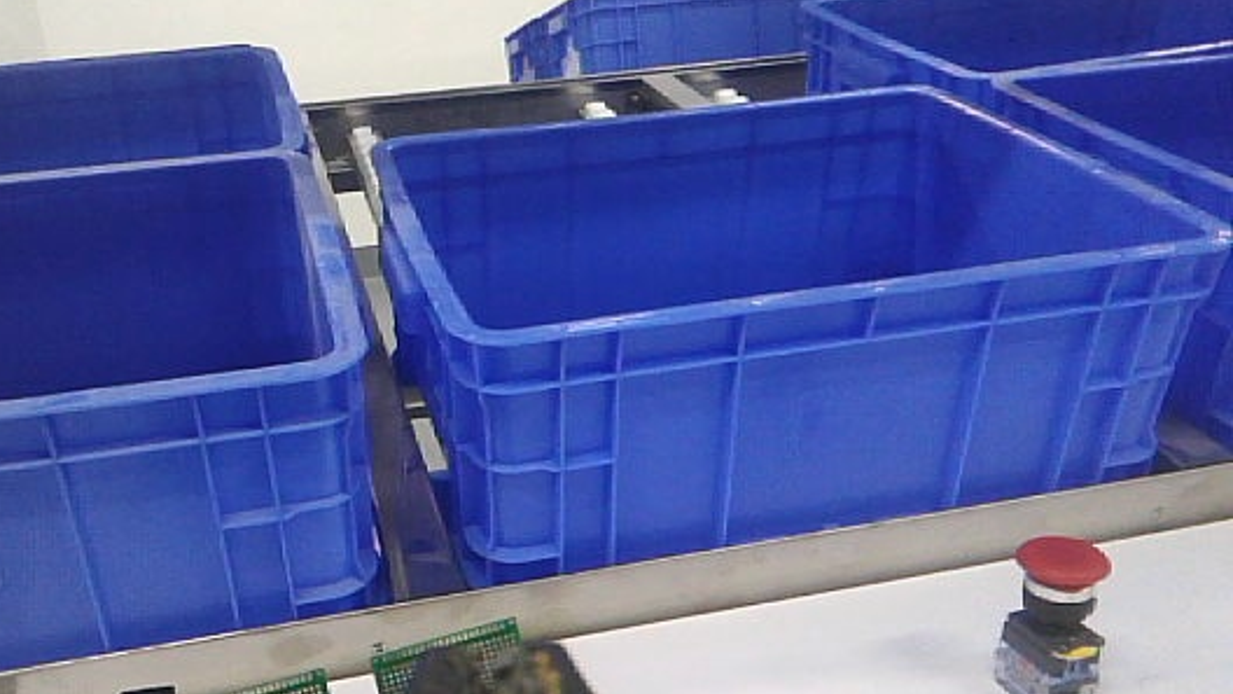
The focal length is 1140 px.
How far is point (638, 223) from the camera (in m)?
0.84
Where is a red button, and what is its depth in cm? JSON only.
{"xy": [1059, 559], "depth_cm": 51.3}
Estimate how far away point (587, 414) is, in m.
0.56
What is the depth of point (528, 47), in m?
2.12
